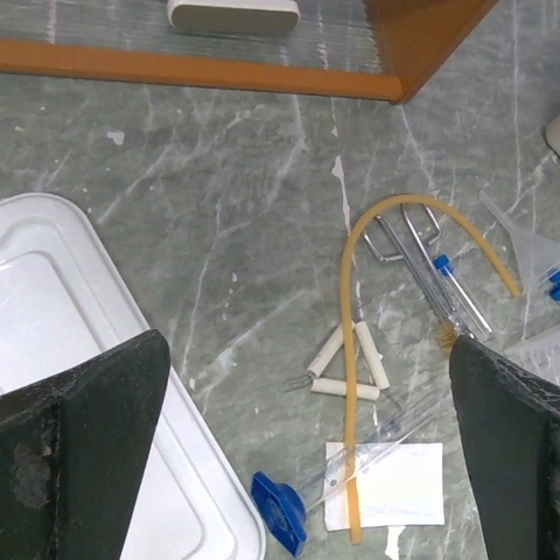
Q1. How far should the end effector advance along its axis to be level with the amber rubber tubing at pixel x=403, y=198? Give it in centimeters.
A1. 25.1 centimeters

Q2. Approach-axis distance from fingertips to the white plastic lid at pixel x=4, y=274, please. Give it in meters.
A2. 0.117 meters

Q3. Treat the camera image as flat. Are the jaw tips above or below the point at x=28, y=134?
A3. below

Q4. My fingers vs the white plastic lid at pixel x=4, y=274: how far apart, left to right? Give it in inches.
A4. left 7.7 inches

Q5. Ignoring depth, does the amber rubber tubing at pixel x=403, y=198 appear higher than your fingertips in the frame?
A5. yes

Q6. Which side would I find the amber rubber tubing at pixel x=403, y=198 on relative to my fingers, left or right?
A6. right

